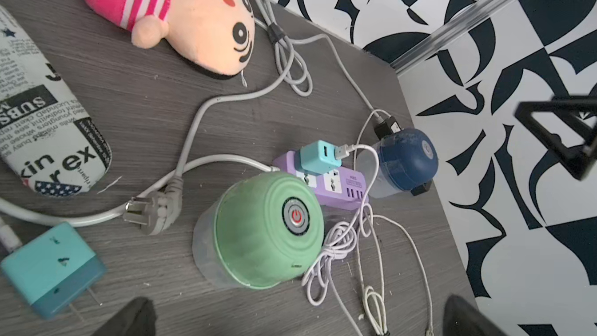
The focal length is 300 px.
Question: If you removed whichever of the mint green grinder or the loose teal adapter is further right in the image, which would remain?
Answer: The loose teal adapter

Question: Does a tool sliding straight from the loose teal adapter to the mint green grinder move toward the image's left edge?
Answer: No

